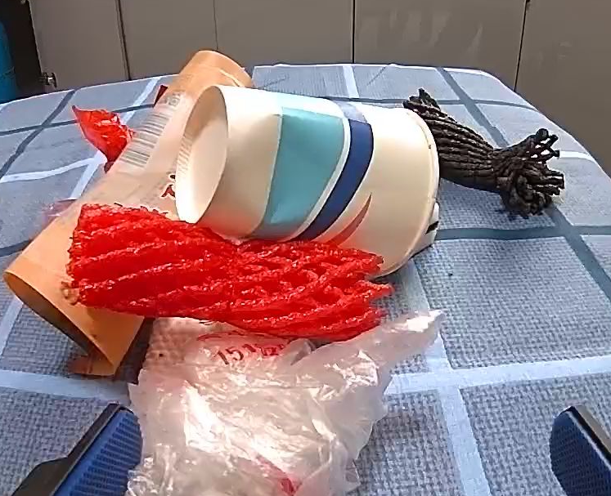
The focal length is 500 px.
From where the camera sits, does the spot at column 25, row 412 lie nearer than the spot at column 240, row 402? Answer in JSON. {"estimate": false}
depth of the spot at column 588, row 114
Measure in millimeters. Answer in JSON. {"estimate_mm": 1071}
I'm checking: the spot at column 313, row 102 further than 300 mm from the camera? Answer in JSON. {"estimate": false}
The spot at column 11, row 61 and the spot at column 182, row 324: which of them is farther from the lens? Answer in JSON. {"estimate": "spot at column 11, row 61"}
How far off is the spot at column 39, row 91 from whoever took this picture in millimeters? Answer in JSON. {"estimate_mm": 1832}
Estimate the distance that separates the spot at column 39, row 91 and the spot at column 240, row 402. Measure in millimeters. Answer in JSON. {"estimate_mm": 2137}
